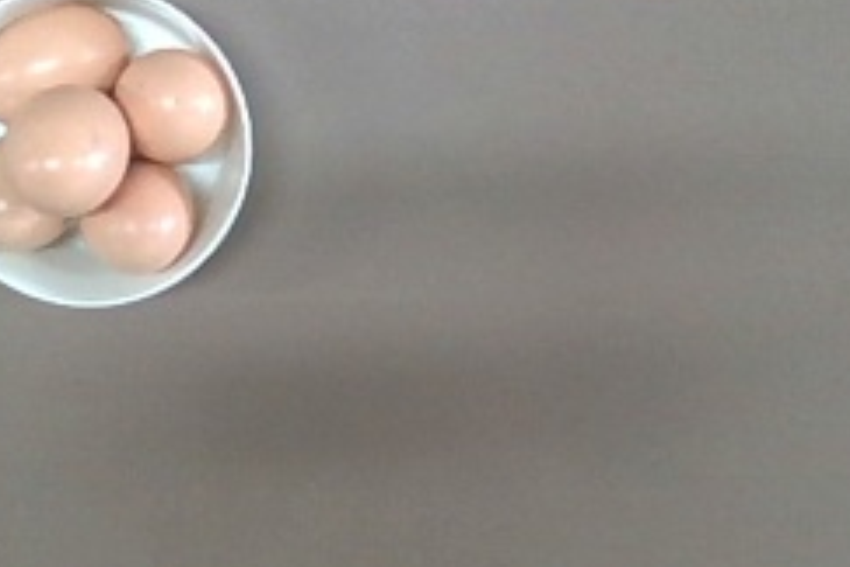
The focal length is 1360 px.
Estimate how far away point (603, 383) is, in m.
0.55
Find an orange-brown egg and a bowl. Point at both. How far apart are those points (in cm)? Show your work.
Orange-brown egg: pixel (145, 225), depth ~ 48.8 cm
Bowl: pixel (57, 274), depth ~ 50.0 cm
Gap in the image plane ~ 3.9 cm
Depth gap = 50.0 - 48.8 = 1.2 cm
Straight-line distance = sqrt(gap in the image plane**2 + depth gap**2) = sqrt(3.9**2 + 1.2**2) = 4.1 cm
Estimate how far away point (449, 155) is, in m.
0.53
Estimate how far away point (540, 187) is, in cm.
53.5
